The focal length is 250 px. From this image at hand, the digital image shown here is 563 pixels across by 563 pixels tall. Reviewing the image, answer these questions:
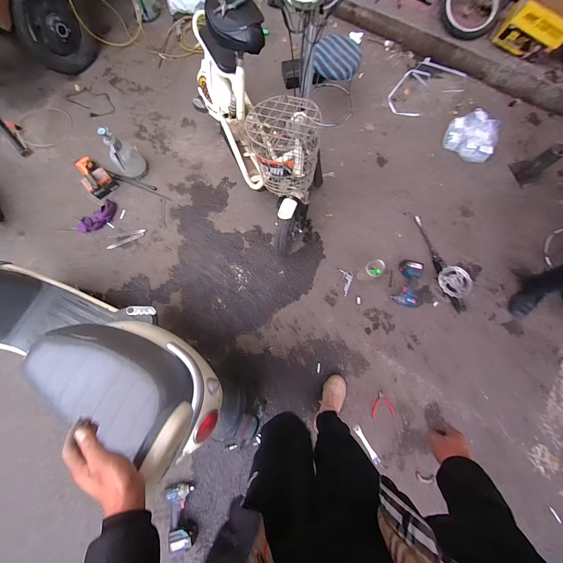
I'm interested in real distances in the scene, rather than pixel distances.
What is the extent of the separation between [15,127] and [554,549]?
3.792 meters

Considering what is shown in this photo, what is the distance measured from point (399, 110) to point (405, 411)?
1857 millimetres

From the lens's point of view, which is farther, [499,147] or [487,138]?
[499,147]

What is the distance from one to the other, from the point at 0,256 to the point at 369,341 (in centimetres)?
218.0

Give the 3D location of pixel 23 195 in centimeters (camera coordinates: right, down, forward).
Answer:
(-162.7, -54.1, 159.3)

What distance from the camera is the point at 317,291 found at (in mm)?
1461

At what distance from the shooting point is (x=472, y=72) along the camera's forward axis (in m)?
1.668

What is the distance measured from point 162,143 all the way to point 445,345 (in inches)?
83.59

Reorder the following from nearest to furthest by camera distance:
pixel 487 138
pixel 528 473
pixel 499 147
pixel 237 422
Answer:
pixel 237 422, pixel 528 473, pixel 487 138, pixel 499 147

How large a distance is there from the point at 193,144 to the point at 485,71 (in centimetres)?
194.4

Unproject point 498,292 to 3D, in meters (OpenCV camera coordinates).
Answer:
(1.286, 0.064, 1.496)

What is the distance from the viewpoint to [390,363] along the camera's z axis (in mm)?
1371

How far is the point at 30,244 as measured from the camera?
5.059 ft

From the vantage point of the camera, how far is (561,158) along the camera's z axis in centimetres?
145.8

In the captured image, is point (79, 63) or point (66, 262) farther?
point (79, 63)

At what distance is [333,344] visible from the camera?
55.05 inches

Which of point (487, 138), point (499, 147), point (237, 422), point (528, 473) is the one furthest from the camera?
point (499, 147)

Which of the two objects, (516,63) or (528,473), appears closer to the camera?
(528,473)

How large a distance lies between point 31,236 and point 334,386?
6.586ft

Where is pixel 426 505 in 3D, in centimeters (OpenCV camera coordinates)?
(68.7, 105.8, 119.2)

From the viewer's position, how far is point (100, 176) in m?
1.502

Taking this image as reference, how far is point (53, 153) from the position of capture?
1.651m

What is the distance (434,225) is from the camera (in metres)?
1.539
